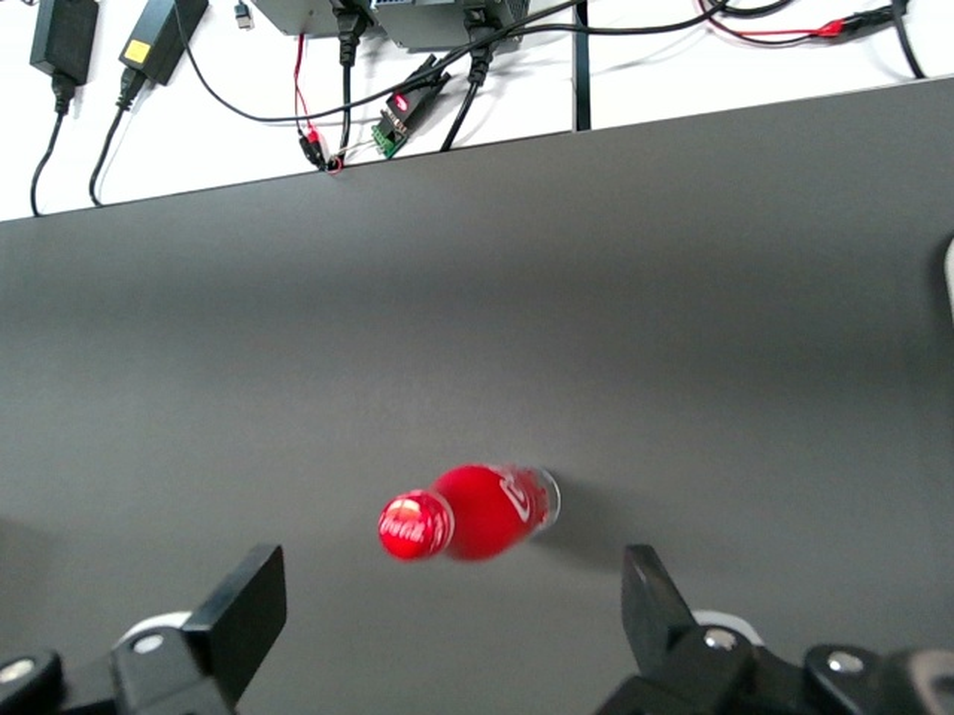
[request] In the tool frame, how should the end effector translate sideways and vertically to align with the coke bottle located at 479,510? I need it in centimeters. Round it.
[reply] 1 cm right and 3 cm down
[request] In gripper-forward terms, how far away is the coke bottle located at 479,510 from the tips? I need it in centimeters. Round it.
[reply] About 11 cm
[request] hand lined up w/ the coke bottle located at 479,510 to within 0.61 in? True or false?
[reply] False
